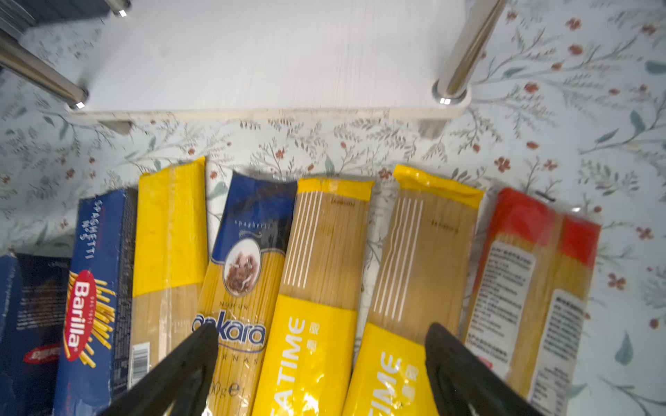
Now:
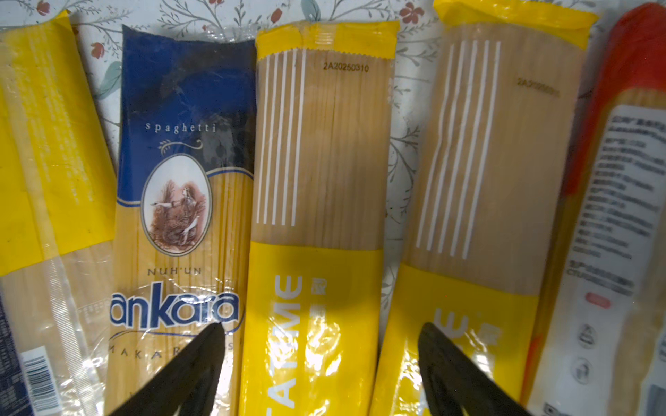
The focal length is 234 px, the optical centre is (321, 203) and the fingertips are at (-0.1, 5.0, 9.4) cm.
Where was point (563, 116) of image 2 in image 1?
[462, 244]
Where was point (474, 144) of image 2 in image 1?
[406, 253]
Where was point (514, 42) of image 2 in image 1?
[431, 201]
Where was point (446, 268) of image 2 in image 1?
[391, 326]
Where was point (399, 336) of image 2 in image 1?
[361, 367]
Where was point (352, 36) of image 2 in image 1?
[347, 187]
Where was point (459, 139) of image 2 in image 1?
[399, 250]
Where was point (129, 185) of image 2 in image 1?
[219, 252]
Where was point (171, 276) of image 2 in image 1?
[230, 309]
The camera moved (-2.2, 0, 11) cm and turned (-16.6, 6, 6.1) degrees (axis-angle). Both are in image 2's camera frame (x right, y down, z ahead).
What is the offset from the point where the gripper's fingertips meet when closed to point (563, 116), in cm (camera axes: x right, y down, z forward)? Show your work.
Same point in image 1: (462, 244)
Lens distortion: small
With the camera's turn undone = (462, 244) rotated by (16.6, -6, -6.1) degrees = (430, 162)
Disparity in x = 430 - 563 = -133 px
Pixels from centre = 430 - 321 = 109 px
Depth = (focal length * move right - pixels from centre * move ahead) / disparity = (234 * (-2.2) - 109 * 11) / (-133) = (-514.8 - 1199) / (-133) = -1713.8 / (-133) = 12.9 cm
Right of the camera ~ 13.4 cm
Down from the camera ~ -4.5 cm
Offset = (right, down, depth) - fingertips = (13.4, -4.5, 12.9) - (-0.1, 5.0, 9.4) = (13.5, -9.5, 3.5) cm
Would closing now pinch that exact spot? no
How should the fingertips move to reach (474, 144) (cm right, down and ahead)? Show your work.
Same point in image 1: (406, 253)
Lens distortion: small
With the camera's turn undone = (406, 253) rotated by (16.6, -6, -6.1) degrees = (379, 176)
Disparity in x = 379 - 474 = -95 px
Pixels from centre = 379 - 321 = 58 px
Depth = (focal length * move right - pixels from centre * move ahead) / disparity = (234 * (-2.2) - 58 * 11) / (-95) = (-514.8 - 638) / (-95) = -1152.8 / (-95) = 12.1 cm
Right of the camera ~ 8.0 cm
Down from the camera ~ -2.9 cm
Offset = (right, down, depth) - fingertips = (8.0, -2.9, 12.1) - (-0.1, 5.0, 9.4) = (8.1, -7.9, 2.7) cm
Would closing now pinch that exact spot? no
